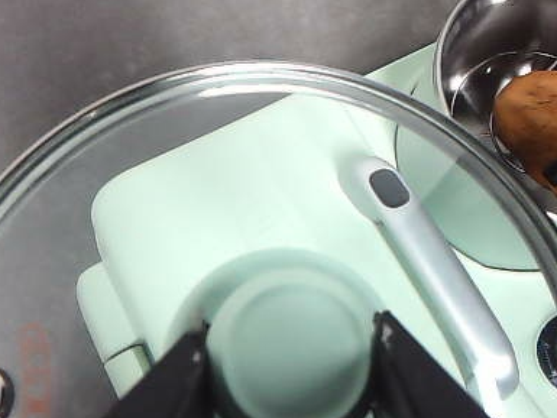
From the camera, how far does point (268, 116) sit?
15.06 inches

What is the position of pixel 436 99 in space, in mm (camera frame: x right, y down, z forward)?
(85, -60, 352)

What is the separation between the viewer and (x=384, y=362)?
10.4 centimetres

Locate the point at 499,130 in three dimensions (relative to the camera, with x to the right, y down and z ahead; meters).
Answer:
(0.124, -0.044, 0.365)

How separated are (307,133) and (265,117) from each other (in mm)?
26

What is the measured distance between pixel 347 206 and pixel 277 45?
0.18 meters

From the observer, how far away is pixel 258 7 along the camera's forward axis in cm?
50.8

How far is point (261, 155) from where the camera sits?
0.37 m

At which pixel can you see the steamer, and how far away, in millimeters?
(551, 23), 386 millimeters

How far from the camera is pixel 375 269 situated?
356 mm

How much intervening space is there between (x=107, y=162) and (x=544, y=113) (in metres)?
0.25

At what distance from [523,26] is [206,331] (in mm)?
341

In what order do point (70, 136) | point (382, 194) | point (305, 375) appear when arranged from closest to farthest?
point (305, 375), point (70, 136), point (382, 194)

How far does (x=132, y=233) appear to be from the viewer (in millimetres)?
355

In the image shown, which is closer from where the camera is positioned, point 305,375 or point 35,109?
point 305,375

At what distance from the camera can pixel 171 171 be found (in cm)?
36.8

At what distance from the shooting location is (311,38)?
1.648ft

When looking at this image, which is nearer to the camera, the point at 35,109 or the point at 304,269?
the point at 304,269
